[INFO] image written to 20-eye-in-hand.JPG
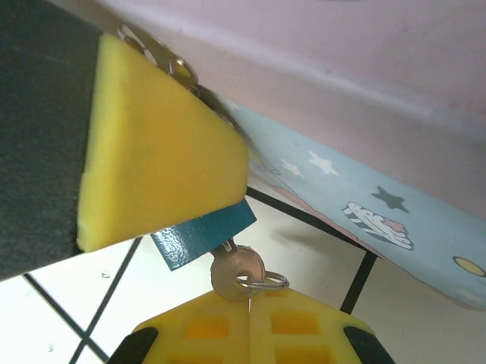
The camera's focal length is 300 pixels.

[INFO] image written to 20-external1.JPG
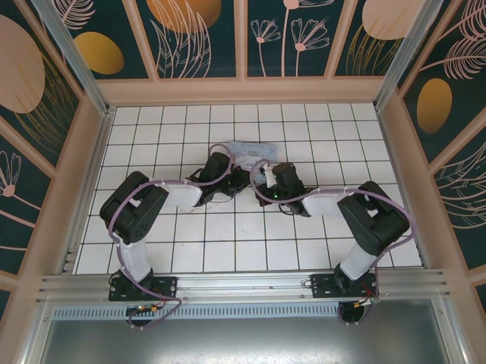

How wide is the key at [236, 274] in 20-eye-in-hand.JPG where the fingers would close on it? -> 1.5 cm
